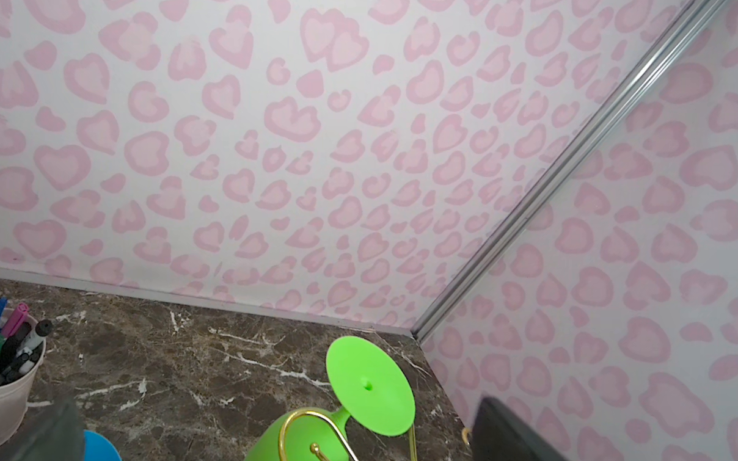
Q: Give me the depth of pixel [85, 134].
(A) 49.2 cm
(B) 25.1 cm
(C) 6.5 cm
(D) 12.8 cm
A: A
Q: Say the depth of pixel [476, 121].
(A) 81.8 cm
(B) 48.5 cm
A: A
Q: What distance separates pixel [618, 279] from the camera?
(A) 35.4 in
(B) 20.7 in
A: A
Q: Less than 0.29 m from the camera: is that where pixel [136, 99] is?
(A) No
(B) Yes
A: A
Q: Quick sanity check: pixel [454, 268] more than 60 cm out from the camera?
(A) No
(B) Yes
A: B
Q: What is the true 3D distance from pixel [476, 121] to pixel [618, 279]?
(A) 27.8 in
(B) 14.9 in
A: B
